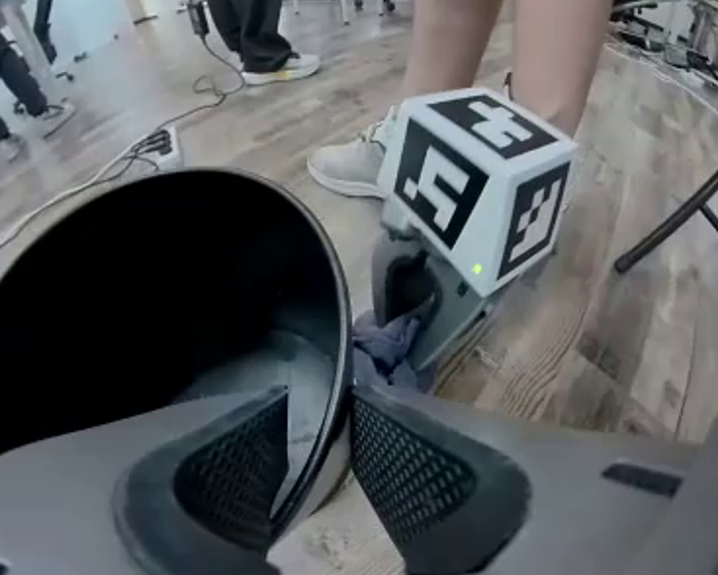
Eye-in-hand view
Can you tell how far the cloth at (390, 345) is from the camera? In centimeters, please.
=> 22.4cm.
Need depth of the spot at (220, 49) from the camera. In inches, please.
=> 46.4in.
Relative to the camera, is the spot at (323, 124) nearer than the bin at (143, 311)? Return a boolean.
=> False
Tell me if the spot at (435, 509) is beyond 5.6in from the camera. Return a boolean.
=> False
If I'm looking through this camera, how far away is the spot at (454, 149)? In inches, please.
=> 4.5in.
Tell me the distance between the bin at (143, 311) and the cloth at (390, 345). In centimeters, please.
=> 19.2cm.
